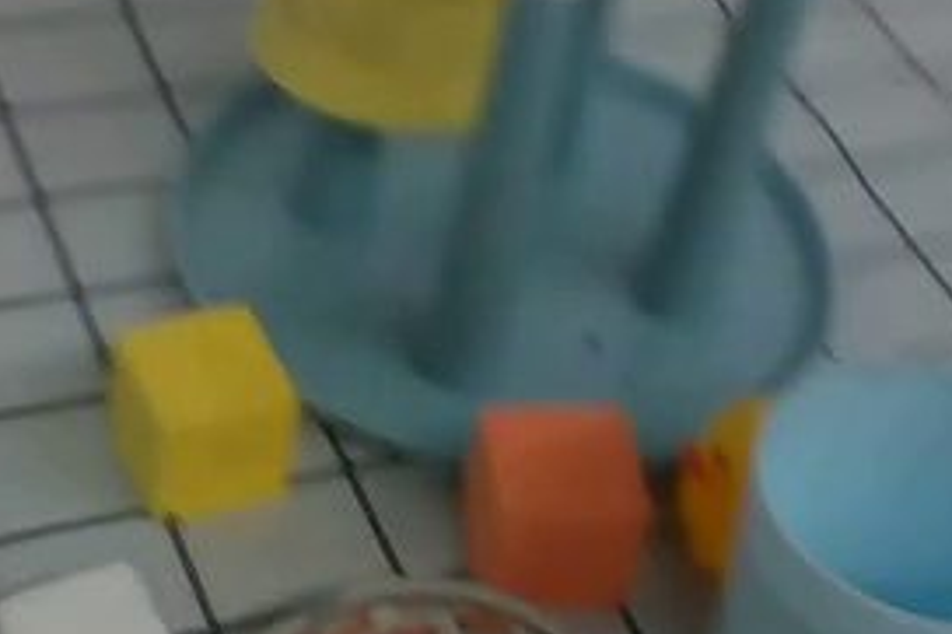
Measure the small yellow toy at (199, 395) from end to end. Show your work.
Real size: about 4.9 cm
Opposite edges: (179, 315), (228, 509)
Size in the image = sqrt((228 - 179)^2 + (509 - 315)^2) = 200 px
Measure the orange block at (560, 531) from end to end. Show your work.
Real size: about 4.7 cm
Opposite edges: (560, 408), (560, 604)
Size in the image = 604 - 408 = 196 px
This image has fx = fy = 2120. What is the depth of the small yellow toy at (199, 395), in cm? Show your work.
Depth = focal length * real size / size in the image = 2120 * 4.9 / 200 = 51.9 cm
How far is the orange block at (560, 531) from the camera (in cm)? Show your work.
Depth = focal length * real size / size in the image = 2120 * 4.7 / 196 = 50.8 cm
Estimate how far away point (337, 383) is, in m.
0.56
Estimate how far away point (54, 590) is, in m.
0.47
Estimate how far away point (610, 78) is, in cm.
66.3
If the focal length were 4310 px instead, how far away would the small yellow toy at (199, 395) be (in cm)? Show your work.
Depth = focal length * real size / size in the image = 4310 * 4.9 / 200 = 105.6 cm
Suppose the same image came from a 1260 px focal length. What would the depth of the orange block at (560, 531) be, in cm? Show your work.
Depth = focal length * real size / size in the image = 1260 * 4.7 / 196 = 30.2 cm
